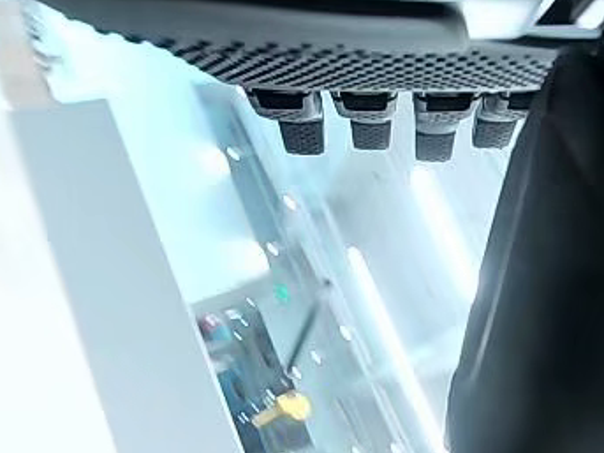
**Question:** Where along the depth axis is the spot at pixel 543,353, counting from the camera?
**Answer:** ~0.050 metres

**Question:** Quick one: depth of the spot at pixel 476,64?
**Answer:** ~0.067 metres

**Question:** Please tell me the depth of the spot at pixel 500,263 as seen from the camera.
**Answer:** ~0.056 metres

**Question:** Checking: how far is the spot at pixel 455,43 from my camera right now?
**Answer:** ~0.059 metres

